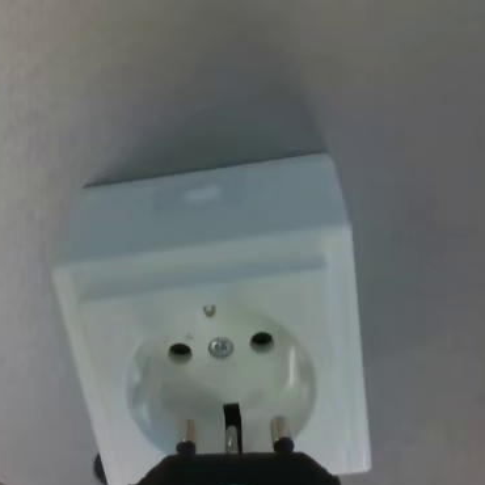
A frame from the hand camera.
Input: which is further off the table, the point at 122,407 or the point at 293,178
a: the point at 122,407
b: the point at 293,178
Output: a
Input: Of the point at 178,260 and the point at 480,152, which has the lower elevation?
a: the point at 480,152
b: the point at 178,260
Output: a
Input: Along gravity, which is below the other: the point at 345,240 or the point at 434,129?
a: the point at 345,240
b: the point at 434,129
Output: b
